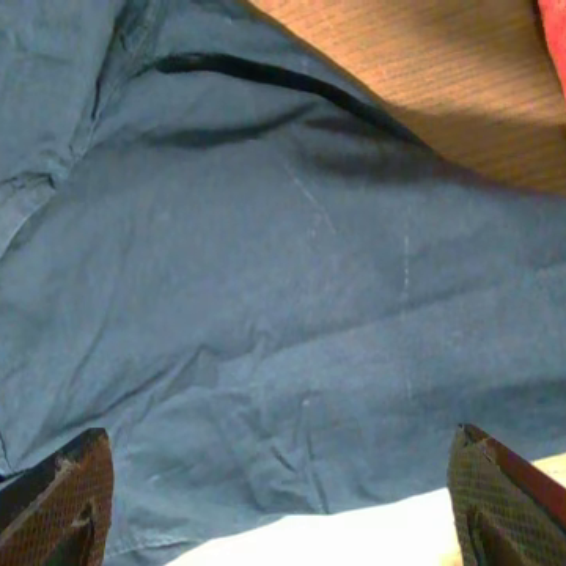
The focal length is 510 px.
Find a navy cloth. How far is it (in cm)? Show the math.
Pixel: (143, 242)
Endpoints: (281, 32), (281, 514)
Size in pixels = 514 − 32 = 482 px
Actual size ≈ 25.8 cm
Distance from the camera = focal length × actual size / size in pixels = 510 × 25.8 / 482 = 27.3 cm
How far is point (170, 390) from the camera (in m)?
0.300
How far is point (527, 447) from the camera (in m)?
0.232
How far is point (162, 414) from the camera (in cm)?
30.1
